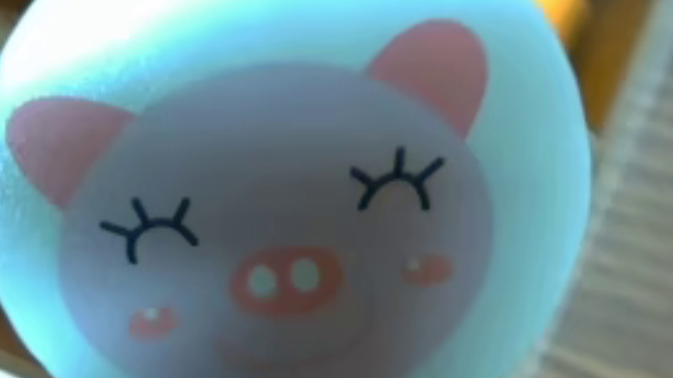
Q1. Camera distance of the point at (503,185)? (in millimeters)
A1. roughly 79 mm

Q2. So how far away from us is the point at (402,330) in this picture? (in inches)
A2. roughly 3.2 in

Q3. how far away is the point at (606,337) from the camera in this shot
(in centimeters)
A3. roughly 27.8 cm

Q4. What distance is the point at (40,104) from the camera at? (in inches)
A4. roughly 2.9 in

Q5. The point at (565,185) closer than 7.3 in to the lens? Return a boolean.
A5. true

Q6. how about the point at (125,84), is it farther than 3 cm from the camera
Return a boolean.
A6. true

